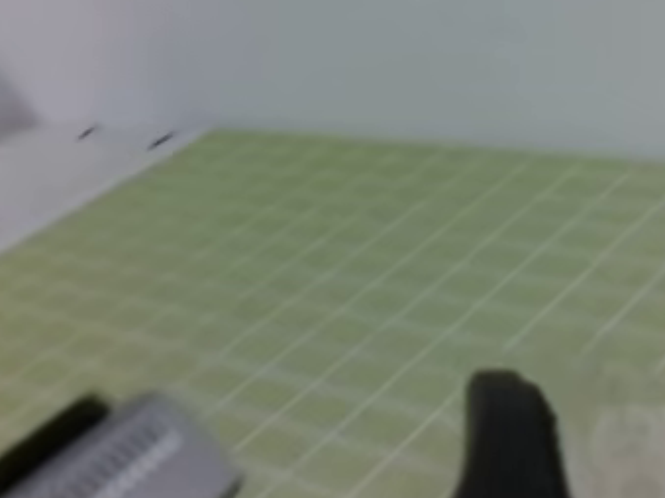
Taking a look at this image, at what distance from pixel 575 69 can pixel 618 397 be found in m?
0.37

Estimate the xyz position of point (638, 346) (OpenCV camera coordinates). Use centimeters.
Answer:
(17.9, 5.7, 70.3)

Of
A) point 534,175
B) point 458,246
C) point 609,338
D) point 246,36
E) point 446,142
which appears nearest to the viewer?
point 609,338

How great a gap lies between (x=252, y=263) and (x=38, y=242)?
264mm

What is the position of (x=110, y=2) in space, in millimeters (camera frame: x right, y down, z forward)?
(-244, -271, 1304)

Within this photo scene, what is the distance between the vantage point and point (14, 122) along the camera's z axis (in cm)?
155.5

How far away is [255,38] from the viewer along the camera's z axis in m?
1.18

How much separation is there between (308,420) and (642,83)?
15.85 inches

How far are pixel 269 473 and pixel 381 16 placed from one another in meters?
0.52

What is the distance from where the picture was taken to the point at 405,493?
0.63 m

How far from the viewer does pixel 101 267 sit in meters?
1.01

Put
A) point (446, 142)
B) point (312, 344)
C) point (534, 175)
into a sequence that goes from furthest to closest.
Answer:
point (446, 142)
point (534, 175)
point (312, 344)

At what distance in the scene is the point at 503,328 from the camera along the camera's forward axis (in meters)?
0.76

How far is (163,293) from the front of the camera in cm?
93.1

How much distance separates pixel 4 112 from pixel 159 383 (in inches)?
34.37

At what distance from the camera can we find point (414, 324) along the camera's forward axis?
0.79 metres

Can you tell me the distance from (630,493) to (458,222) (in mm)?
484

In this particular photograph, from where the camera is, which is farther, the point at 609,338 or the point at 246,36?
the point at 246,36

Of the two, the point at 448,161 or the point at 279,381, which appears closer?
the point at 279,381

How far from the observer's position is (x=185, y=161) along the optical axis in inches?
47.61

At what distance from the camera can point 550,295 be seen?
2.568 feet

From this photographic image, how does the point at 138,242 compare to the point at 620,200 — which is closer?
the point at 620,200

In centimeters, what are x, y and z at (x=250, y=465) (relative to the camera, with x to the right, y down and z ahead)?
(-4.7, 12.3, 68.2)
